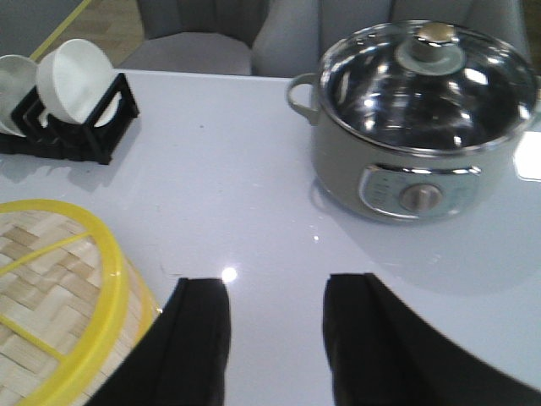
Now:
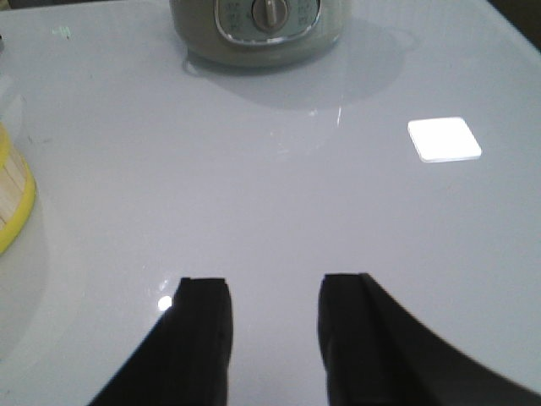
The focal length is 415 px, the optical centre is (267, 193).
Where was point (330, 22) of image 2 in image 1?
[481, 197]
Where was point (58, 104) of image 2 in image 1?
[190, 223]
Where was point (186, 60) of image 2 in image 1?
[314, 185]
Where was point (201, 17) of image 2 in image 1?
[344, 177]
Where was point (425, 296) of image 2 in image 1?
out of view
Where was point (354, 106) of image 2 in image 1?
[492, 306]
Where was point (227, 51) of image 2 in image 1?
[363, 210]
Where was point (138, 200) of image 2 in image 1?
[260, 387]
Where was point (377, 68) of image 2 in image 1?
[522, 247]
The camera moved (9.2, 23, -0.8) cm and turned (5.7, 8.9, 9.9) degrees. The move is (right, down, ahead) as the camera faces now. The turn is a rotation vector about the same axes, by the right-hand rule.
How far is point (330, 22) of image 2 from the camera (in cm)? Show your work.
Same point in image 1: (481, 197)
Lens distortion: small
With the camera's turn undone = (481, 197) rotated by (-5.7, -8.9, -9.9) degrees = (407, 207)
Disparity in y = 207 - 22 = 185 px
Pixels from centre = 207 - 193 = 14 px
Depth = (focal length · move down - pixels from centre · move ahead) / disparity = (415 · 23 - 14 · (-0.8)) / 185 = (9545 - (-11.2)) / 185 = 9556.2 / 185 = 51.7 cm
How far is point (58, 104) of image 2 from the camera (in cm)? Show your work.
Same point in image 1: (190, 223)
Lens distortion: small
With the camera's turn undone = (190, 223) rotated by (-5.7, -8.9, -9.9) degrees = (130, 286)
Disparity in y = 286 - 104 = 182 px
Pixels from centre = 286 - 193 = 93 px
Depth = (focal length · move down - pixels from centre · move ahead) / disparity = (415 · 23 - 93 · (-0.8)) / 182 = (9545 - (-74.4)) / 182 = 9619.4 / 182 = 52.9 cm
